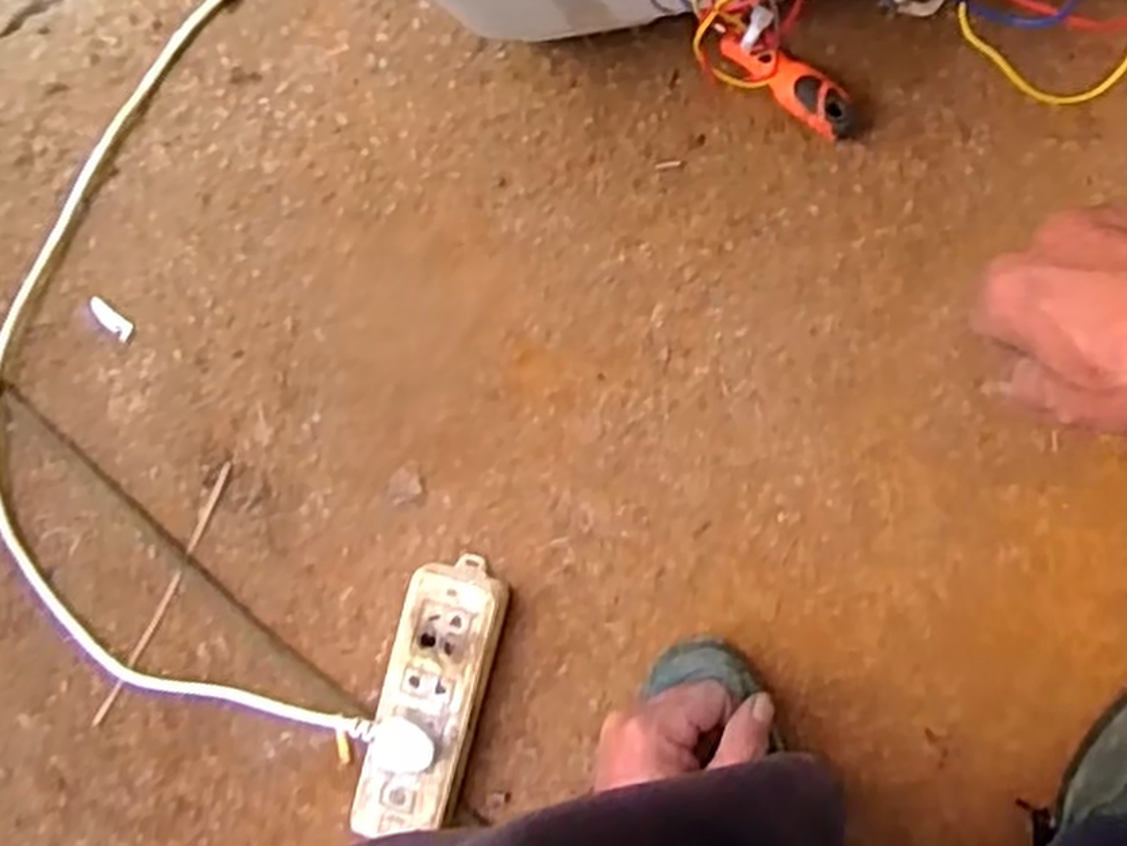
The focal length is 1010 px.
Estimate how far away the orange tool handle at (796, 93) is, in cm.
61.2
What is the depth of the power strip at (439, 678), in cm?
65.0
